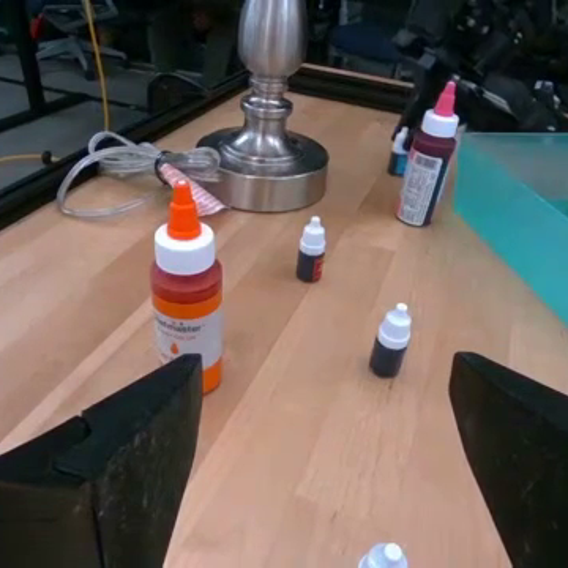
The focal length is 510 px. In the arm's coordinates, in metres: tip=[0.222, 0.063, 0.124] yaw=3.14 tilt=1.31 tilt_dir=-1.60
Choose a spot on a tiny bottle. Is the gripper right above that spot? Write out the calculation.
Tiny bottle: pixel (314, 234)
Where the gripper would land: below the picture
Offset right in the picture: about 0.019 m
Offset up in the picture: about 0.237 m
Picture right, in the arm's axes = (cos(yaw), sin(yaw)) = (cos(3.14), sin(3.14)) = (-1.000, 0.002)
Picture up, in the arm's axes = (-sin(yaw), cos(yaw)) = (-0.002, -1.000)
Move = offset right * picture right + offset up * picture up = 0.019 * (-1.000, 0.002) + 0.237 * (-0.002, -1.000) = (-0.019, -0.237) m
New position = tip + move = (0.222, 0.063) + (-0.019, -0.237) = (0.203, -0.174) m
Length of the move = sqrt((-0.019)^2 + (-0.237)^2) = 0.238 m
Lined up (within 0.02 m)? 0.238 >= 0.02, so no
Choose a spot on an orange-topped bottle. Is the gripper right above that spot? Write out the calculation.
Orange-topped bottle: pixel (183, 267)
Where the gripper would land: below the picture
Offset right in the picture: about -0.052 m
Offset up in the picture: about 0.118 m
Picture right, in the arm's axes = (cos(yaw), sin(yaw)) = (cos(3.14), sin(3.14)) = (-1.000, 0.002)
Picture up, in the arm's axes = (-sin(yaw), cos(yaw)) = (-0.002, -1.000)
Move = offset right * picture right + offset up * picture up = -0.052 * (-1.000, 0.002) + 0.118 * (-0.002, -1.000) = (0.052, -0.118) m
New position = tip + move = (0.222, 0.063) + (0.052, -0.118) = (0.274, -0.055) m
Length of the move = sqrt(0.052^2 + (-0.118)^2) = 0.129 m
Lined up (within 0.02 m)? 0.129 >= 0.02, so no
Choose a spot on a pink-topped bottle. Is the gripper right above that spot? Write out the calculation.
Pink-topped bottle: pixel (433, 147)
Where the gripper would land: below the picture
Offset right in the picture: about 0.114 m
Offset up in the picture: about 0.326 m
Picture right, in the arm's axes = (cos(yaw), sin(yaw)) = (cos(3.14), sin(3.14)) = (-1.000, 0.002)
Picture up, in the arm's axes = (-sin(yaw), cos(yaw)) = (-0.002, -1.000)
Move = offset right * picture right + offset up * picture up = 0.114 * (-1.000, 0.002) + 0.326 * (-0.002, -1.000) = (-0.115, -0.326) m
New position = tip + move = (0.222, 0.063) + (-0.115, -0.326) = (0.107, -0.263) m
Length of the move = sqrt((-0.115)^2 + (-0.326)^2) = 0.346 m
Lined up (within 0.02 m)? 0.346 >= 0.02, so no
